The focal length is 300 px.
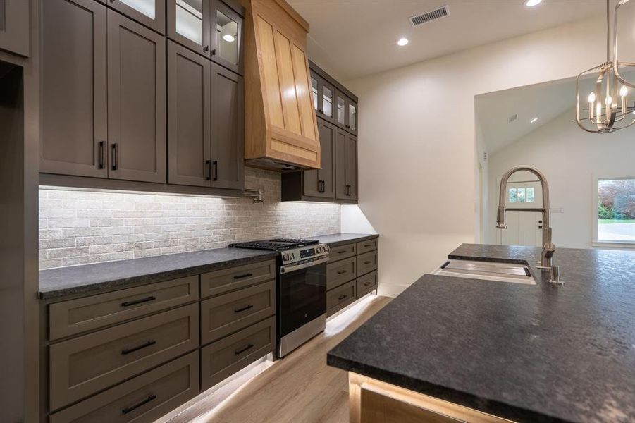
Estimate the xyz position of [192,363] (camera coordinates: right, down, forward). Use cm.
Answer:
(-77, 93, 184)

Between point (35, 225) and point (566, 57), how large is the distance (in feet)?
15.6

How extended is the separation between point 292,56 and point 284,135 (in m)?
0.93

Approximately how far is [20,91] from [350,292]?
11.0 feet

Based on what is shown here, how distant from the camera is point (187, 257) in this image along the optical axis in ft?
7.15

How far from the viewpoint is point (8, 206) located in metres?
1.28

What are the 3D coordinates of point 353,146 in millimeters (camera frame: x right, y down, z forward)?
(544, -976, 4562)

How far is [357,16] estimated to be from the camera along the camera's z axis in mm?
3156

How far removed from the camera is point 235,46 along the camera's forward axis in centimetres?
257

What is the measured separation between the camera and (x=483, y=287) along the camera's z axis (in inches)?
47.3

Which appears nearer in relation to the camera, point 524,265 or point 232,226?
point 524,265

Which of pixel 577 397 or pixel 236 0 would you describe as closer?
pixel 577 397

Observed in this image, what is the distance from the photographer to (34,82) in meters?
1.25

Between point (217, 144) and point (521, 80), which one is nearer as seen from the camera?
point (217, 144)

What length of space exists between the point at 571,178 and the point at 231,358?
7.98 metres

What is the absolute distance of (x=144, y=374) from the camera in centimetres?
160

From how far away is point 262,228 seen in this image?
3295mm

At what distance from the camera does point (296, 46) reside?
123 inches

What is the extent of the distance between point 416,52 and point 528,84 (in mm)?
1371

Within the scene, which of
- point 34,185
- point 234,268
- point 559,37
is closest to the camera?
point 34,185

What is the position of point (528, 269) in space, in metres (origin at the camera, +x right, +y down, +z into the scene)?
(1.13, 0.31, 1.62)

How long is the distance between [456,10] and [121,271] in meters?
3.71

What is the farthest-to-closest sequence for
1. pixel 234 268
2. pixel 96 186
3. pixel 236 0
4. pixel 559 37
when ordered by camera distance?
pixel 559 37 > pixel 236 0 > pixel 234 268 > pixel 96 186
